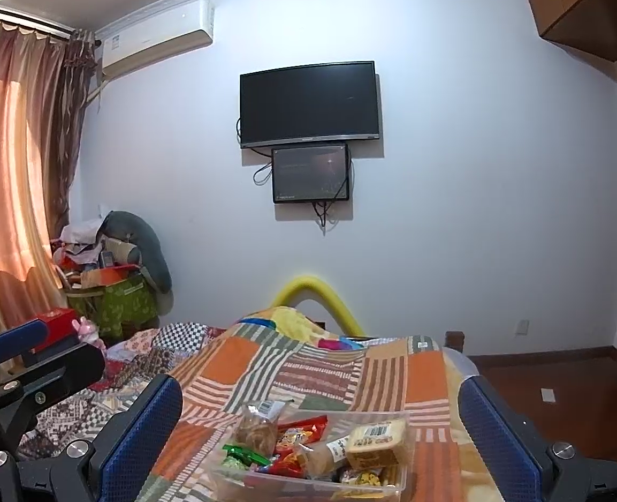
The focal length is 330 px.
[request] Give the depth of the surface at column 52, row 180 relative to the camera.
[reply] 1.6 metres
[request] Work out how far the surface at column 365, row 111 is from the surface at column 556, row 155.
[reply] 1.1 metres
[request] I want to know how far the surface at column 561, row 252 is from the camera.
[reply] 1.5 metres
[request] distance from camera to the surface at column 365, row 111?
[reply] 1.5 metres
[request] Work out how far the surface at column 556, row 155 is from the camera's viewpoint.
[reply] 1.4 metres
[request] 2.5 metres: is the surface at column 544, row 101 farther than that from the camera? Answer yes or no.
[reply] No
